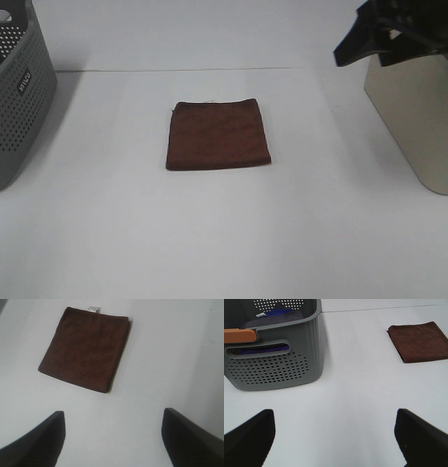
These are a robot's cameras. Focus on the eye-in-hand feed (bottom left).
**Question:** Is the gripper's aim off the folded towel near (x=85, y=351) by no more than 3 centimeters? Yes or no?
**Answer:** No.

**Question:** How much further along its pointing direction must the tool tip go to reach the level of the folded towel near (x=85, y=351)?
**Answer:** Approx. 249 millimeters.

